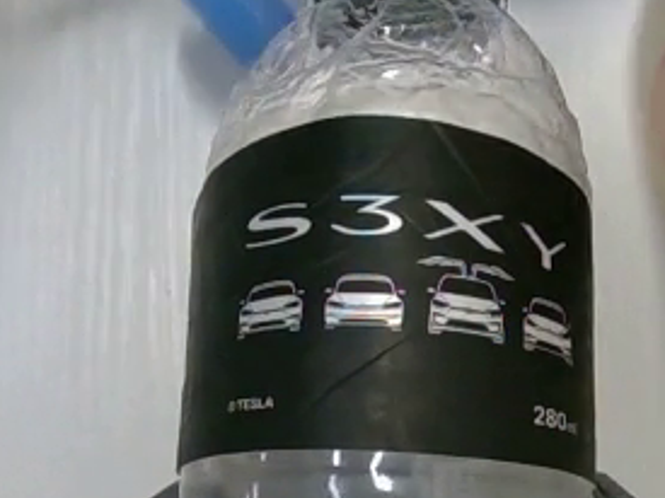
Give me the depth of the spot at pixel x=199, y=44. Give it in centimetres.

The spot at pixel x=199, y=44 sits about 29.7 centimetres away.

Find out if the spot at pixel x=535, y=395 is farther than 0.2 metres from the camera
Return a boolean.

false

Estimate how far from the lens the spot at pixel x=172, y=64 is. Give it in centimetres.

Close to 29.6 centimetres.

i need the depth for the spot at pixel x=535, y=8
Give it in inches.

It's roughly 11.9 inches from the lens.

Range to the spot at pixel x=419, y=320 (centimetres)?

Somewhere near 10.9 centimetres.

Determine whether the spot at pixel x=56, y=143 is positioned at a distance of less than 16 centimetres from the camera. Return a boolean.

false

